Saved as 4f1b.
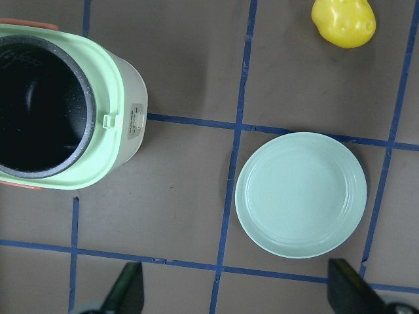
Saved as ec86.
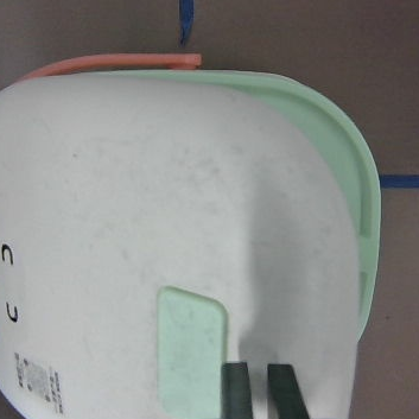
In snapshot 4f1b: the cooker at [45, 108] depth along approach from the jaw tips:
25 centimetres.
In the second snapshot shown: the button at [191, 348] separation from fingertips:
4 centimetres.
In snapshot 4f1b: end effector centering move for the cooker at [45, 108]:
Left 23 centimetres, then up 10 centimetres.
